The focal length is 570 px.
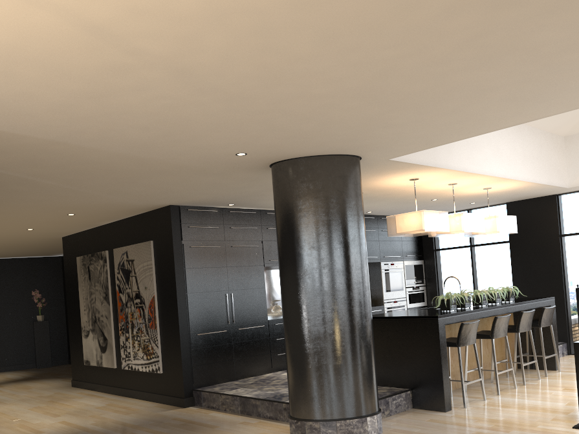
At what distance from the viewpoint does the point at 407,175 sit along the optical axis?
22.9ft

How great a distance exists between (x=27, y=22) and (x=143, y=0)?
21.5 inches

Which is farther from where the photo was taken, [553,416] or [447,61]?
[553,416]

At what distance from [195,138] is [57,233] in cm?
619

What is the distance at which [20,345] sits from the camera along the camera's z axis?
13616 millimetres

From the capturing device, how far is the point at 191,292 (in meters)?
7.73

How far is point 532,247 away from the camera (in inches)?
395

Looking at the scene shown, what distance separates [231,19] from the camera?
271 centimetres

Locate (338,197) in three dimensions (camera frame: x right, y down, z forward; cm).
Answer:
(46, -18, 552)

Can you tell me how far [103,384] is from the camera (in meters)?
9.19

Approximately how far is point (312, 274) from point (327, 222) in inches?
20.2

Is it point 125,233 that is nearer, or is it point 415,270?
point 125,233

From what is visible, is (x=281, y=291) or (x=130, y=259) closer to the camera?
(x=281, y=291)

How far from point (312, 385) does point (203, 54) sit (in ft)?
11.1

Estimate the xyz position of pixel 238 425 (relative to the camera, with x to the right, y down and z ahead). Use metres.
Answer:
(-0.57, 2.33, 6.17)

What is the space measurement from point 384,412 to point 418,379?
0.60 m

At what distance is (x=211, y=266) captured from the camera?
8.03 meters

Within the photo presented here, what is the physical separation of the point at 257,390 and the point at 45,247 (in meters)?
7.02

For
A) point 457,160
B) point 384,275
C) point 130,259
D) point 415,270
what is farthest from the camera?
point 415,270

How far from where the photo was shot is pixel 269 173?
20.3ft

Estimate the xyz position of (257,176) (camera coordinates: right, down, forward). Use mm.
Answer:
(-347, -433, 6339)

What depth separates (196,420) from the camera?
6.58 m

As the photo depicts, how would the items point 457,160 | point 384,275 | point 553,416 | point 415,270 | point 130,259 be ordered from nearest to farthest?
point 553,416 < point 457,160 < point 130,259 < point 384,275 < point 415,270
